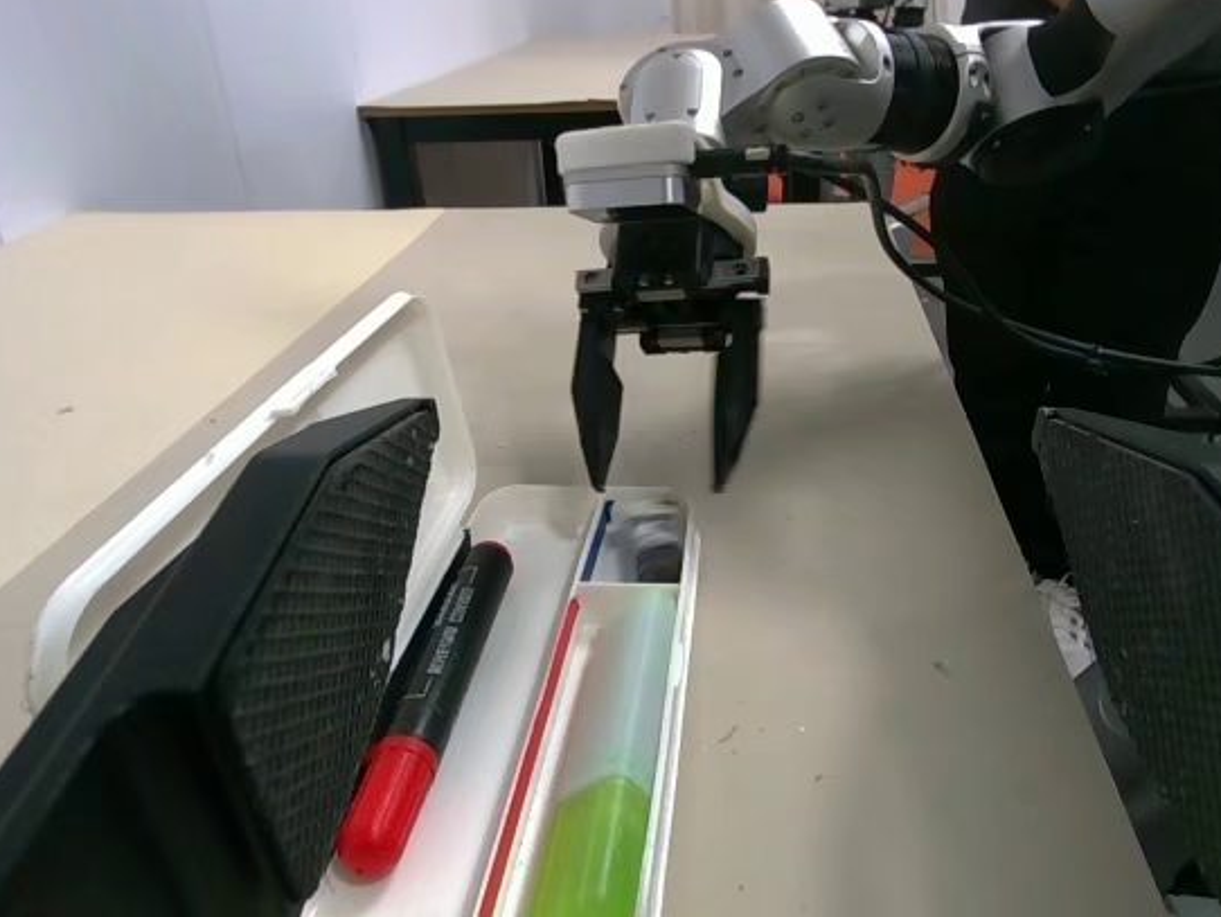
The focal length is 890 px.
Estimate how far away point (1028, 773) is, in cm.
24.7
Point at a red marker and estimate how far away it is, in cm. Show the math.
Position in the image: (399, 771)
Opposite edges: (402, 700), (454, 721)
Span in pixels = sqrt((454 - 402)^2 + (721 - 700)^2) = 56 px
Real span ≈ 1.6 cm
Distance from the camera = focal length * real span / span in pixels = 890 * 1.6 / 56 = 25.4 cm
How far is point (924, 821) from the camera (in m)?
0.236
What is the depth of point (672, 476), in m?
0.394
